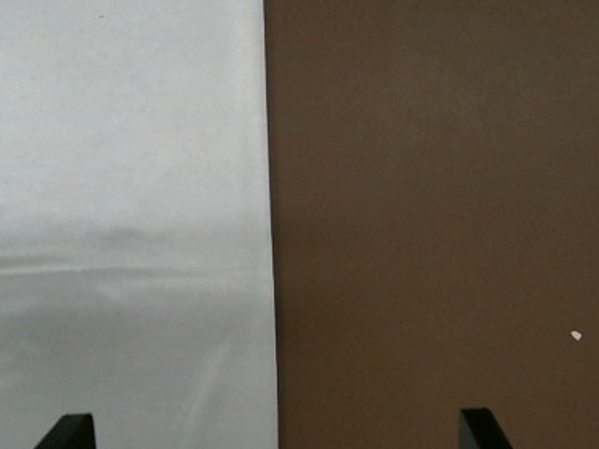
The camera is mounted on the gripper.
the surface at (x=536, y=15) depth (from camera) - 557 millimetres.
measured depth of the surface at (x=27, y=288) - 624 millimetres.
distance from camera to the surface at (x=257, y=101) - 586 millimetres.
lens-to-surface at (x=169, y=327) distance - 617 millimetres.
